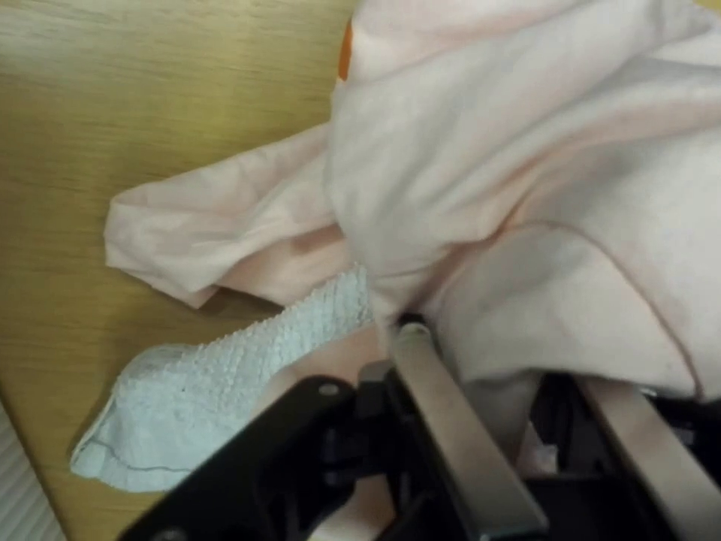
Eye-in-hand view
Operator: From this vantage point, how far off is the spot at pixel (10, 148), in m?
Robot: 0.223 m
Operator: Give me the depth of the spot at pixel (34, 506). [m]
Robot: 0.239 m
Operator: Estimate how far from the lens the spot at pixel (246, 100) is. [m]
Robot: 0.227 m
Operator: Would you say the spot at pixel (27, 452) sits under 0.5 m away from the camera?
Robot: yes
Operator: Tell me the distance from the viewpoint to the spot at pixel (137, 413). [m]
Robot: 0.213 m
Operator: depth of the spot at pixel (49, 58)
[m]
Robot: 0.219 m
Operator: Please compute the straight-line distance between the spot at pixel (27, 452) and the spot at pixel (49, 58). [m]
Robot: 0.167 m
